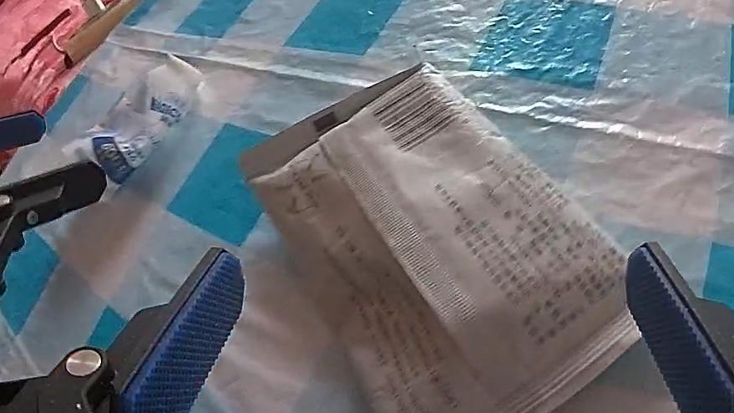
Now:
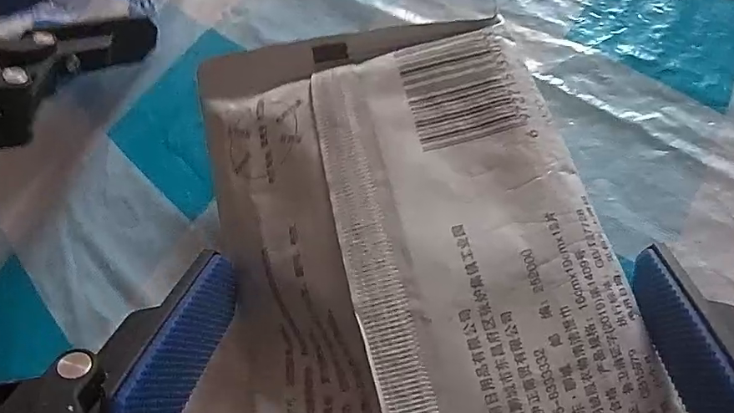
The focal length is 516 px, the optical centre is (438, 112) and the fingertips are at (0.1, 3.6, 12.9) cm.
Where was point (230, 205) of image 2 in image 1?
[290, 232]
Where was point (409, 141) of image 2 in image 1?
[393, 150]
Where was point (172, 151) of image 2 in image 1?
[216, 207]
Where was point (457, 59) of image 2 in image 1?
[406, 95]
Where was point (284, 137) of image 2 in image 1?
[314, 178]
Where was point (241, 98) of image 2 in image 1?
[278, 168]
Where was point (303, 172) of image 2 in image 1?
[334, 192]
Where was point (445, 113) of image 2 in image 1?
[409, 127]
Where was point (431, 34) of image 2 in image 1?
[383, 88]
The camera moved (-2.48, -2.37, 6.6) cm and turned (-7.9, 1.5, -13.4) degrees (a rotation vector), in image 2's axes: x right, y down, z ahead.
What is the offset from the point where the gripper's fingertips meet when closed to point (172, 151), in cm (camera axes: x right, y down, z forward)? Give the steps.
Same point in image 1: (216, 207)
Lens distortion: significant, but it mostly cancels in the depth
Without the rotation = (216, 207) rotated by (7.9, -1.5, 13.4) degrees = (194, 81)
Shift in y = 81 - 151 = -70 px
Pixels from centre = 81 - 112 = -31 px
Depth = (focal length · move down - pixels from centre · move ahead) / shift = (516 · (-2.37) - (-31) · 6.6) / (-70) = (-1222.92 - (-204.6)) / (-70) = -1018.32 / (-70) = 14.5 cm
Right of the camera ≈ -8.3 cm
Down from the camera ≈ 1.2 cm
Offset = (right, down, depth) - fingertips = (-8.3, 1.2, 14.5) - (0.1, 3.6, 12.9) = (-8.4, -2.4, 1.6) cm
Would closing now pinch that exact spot? no
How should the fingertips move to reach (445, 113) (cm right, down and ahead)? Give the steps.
Same point in image 1: (409, 127)
Lens distortion: small
Without the rotation = (409, 127) rotated by (7.9, -1.5, 13.4) degrees = (401, 47)
Shift in y = 47 - 113 = -66 px
Pixels from centre = 47 - 112 = -65 px
Depth = (focal length · move down - pixels from centre · move ahead) / shift = (516 · (-2.37) - (-65) · 6.6) / (-66) = (-1222.92 - (-429)) / (-66) = -793.92 / (-66) = 12.0 cm
Right of the camera = (x - centre x) · depth / focal length = (445 - 438) · 12.0 / 516 = 0.2 cm
Down from the camera = (y - centre y) · depth / focal length = (113 - 112) · 12.0 / 516 = 0.0 cm
Offset = (right, down, depth) - fingertips = (0.2, 0.0, 12.0) - (0.1, 3.6, 12.9) = (0.1, -3.6, -0.9) cm
Would closing now pinch that exact spot? no
